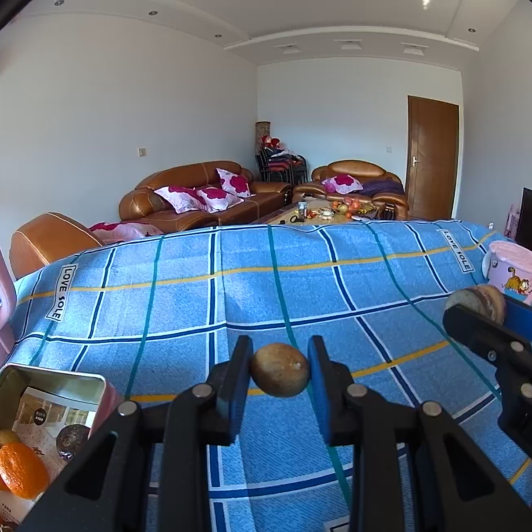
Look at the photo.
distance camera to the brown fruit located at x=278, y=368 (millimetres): 101
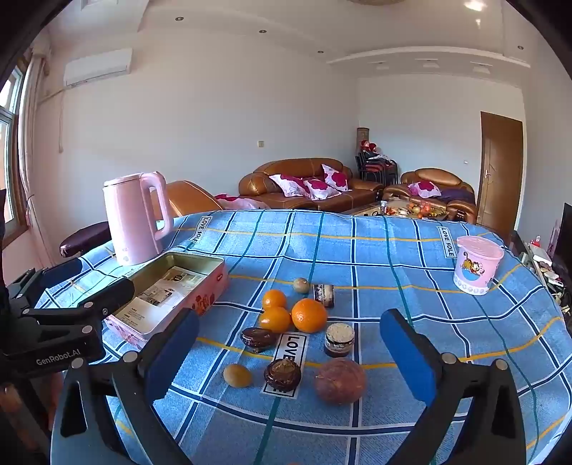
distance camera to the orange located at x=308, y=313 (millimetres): 258
